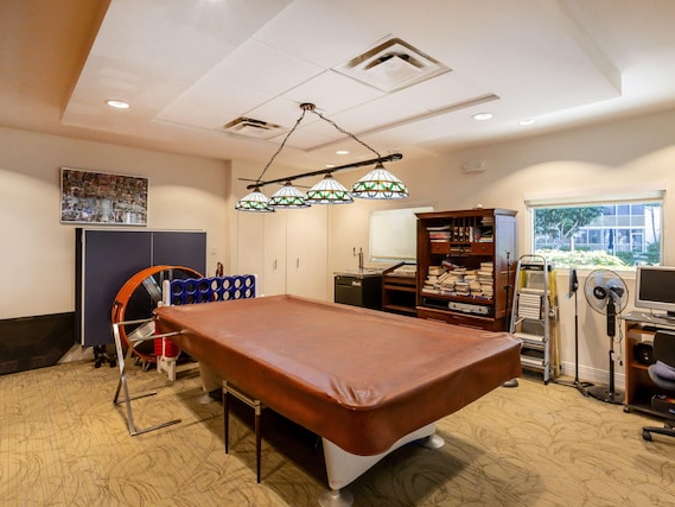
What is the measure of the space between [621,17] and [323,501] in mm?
3180

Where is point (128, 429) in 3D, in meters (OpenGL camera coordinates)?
(-1.65, -1.39, -2.97)

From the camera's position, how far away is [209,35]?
2063mm

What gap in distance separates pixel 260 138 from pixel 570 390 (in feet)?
14.1

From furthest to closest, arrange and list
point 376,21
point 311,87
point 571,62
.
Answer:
point 311,87, point 571,62, point 376,21

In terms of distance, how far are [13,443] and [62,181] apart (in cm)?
295

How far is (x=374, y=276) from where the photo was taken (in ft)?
18.2

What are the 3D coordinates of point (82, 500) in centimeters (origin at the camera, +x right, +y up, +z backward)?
(-147, -143, -217)

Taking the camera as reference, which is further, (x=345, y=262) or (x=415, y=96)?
(x=345, y=262)

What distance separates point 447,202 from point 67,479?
478 centimetres

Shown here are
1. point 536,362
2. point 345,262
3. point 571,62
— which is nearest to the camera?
point 571,62

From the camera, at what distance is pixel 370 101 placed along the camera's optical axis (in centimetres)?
322

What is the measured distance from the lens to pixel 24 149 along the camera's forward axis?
4260mm

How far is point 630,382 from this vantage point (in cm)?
338

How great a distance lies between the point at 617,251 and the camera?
158 inches

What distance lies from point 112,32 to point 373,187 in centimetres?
179

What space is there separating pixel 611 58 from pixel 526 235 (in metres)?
2.28

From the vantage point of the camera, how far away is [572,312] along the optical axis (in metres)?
4.18

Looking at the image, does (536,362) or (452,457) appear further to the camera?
(536,362)

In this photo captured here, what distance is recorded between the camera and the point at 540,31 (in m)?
2.08

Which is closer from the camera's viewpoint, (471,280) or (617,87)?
(617,87)

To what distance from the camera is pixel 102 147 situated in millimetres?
4740

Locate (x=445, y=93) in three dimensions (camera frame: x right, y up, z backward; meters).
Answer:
(0.87, 1.29, -3.04)
